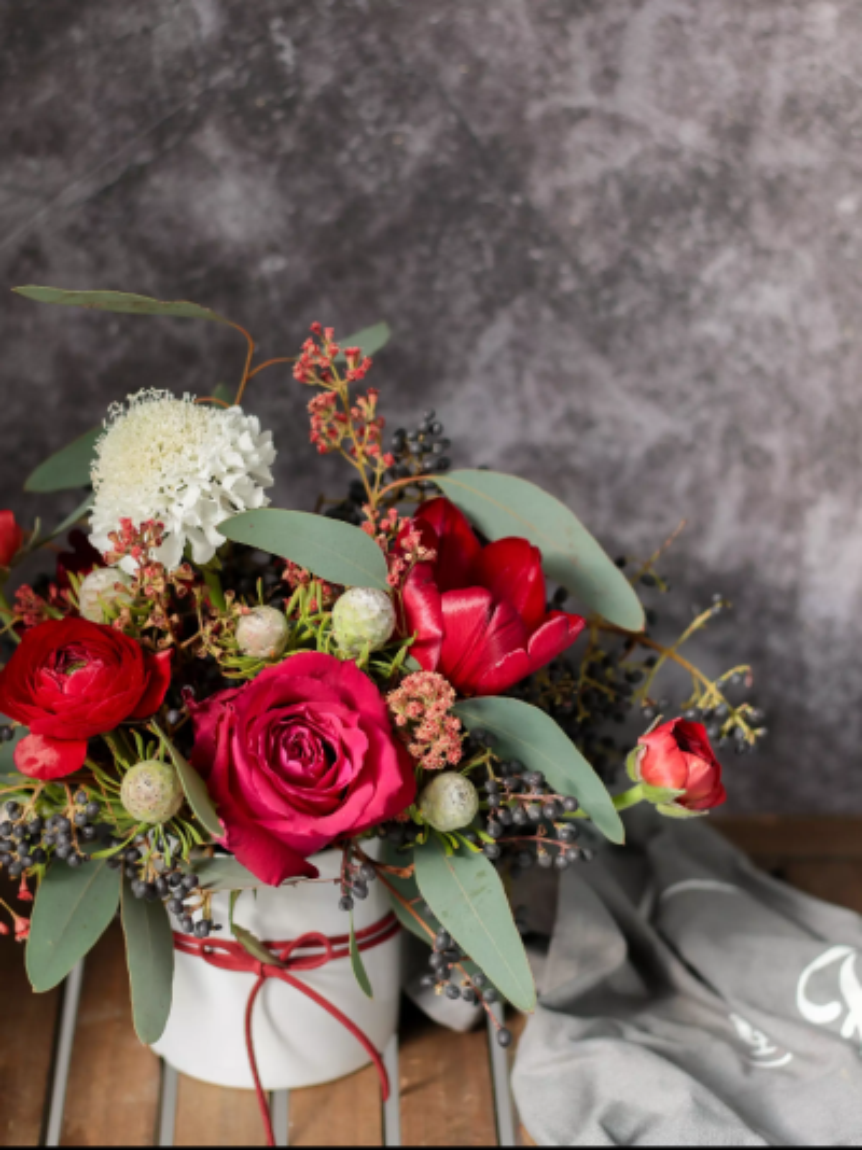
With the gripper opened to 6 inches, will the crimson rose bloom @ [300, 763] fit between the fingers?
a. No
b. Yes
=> b.
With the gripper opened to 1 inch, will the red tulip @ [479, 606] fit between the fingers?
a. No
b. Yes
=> a.
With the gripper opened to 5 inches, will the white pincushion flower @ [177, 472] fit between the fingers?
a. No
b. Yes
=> b.
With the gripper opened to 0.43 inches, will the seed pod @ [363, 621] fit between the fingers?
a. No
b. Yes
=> a.
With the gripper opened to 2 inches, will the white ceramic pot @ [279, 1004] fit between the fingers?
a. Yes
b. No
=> b.
